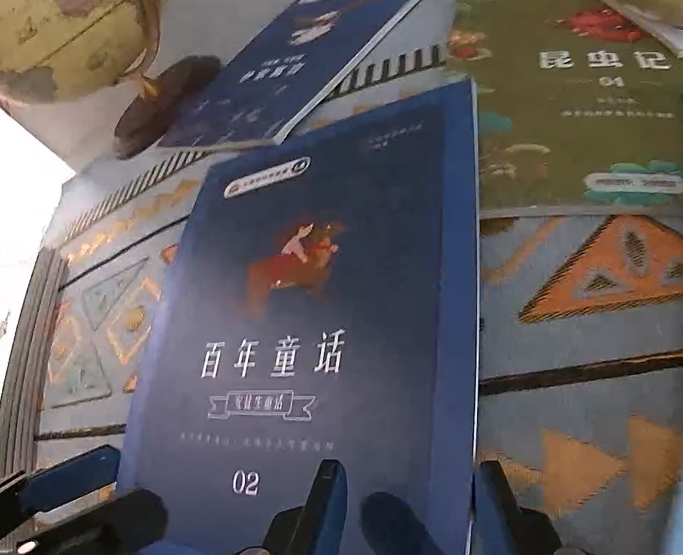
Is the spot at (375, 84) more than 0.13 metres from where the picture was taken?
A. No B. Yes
B
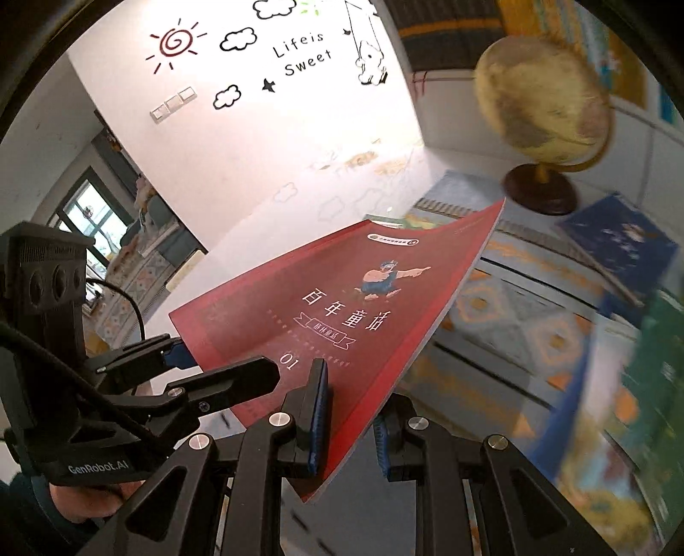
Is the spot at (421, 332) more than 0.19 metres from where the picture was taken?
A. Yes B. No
B
